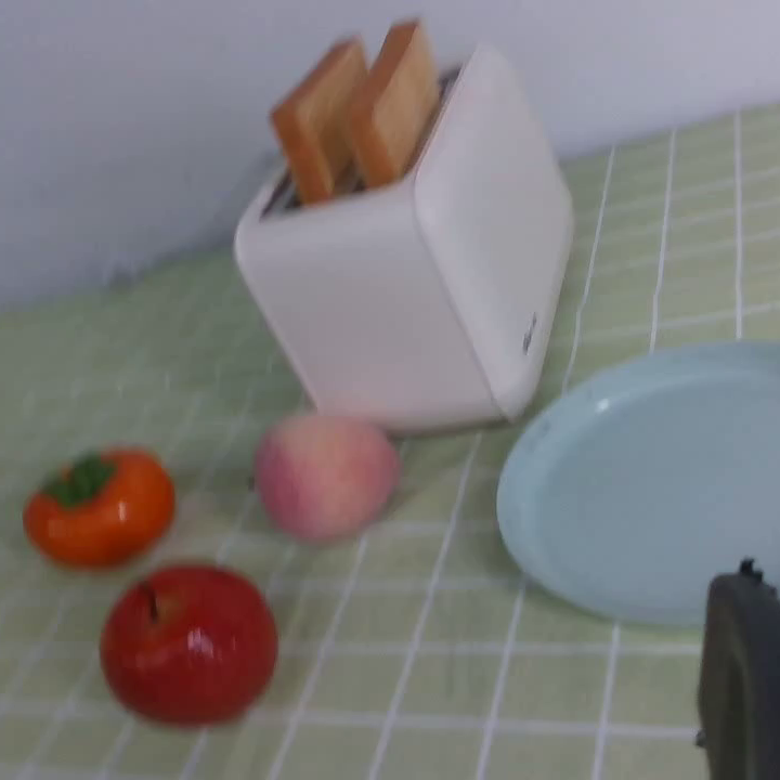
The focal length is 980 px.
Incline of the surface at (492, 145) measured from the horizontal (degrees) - 87 degrees
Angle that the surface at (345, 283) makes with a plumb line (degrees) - 1 degree
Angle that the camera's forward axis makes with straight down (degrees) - 58 degrees
